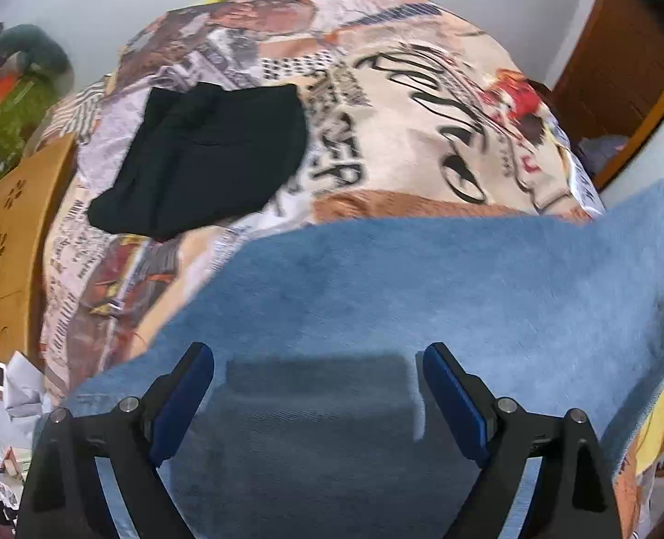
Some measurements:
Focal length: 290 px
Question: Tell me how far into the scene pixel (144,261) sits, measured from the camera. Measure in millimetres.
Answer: 250 mm.

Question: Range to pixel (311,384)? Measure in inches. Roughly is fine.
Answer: 5 in.

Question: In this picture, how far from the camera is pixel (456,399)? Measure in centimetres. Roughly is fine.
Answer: 8 cm.

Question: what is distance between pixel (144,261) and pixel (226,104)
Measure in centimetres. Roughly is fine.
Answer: 25 cm.

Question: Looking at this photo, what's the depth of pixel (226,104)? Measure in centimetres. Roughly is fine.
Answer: 34 cm.

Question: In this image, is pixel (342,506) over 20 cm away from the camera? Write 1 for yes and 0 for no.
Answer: 0

